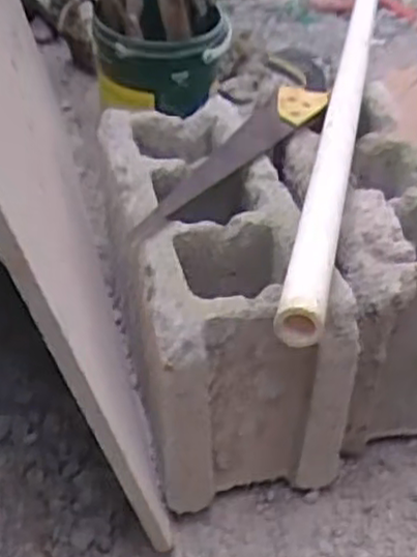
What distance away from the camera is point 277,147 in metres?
0.753

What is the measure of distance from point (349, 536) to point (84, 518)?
228 millimetres

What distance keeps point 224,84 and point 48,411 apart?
851mm

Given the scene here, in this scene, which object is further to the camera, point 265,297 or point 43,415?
point 43,415

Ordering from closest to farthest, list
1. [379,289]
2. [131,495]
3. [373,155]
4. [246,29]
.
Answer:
[131,495] → [379,289] → [373,155] → [246,29]

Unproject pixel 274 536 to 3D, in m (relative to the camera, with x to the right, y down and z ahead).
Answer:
(0.057, 0.224, 0.624)

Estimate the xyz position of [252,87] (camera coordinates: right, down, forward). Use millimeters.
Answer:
(82, -341, 1410)

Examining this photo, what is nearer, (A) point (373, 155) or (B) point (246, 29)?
(A) point (373, 155)

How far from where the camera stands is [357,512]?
2.101 ft

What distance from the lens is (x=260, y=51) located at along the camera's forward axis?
153.6 centimetres

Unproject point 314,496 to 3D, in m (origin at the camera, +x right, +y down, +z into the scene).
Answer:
(0.094, 0.195, 0.647)

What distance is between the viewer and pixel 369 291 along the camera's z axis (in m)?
0.571

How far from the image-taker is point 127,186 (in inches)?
27.22

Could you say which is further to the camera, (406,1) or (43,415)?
(406,1)

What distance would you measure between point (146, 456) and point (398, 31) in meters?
1.170

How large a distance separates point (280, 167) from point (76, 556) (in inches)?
15.99

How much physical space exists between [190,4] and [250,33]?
0.576 m

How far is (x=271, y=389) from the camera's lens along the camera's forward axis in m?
0.588

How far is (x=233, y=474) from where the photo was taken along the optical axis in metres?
0.635

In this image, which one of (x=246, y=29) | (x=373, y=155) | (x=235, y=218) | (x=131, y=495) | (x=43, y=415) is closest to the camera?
(x=131, y=495)

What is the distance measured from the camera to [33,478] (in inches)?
25.69

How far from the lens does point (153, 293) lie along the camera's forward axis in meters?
0.559

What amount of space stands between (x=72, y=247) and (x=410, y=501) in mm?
544
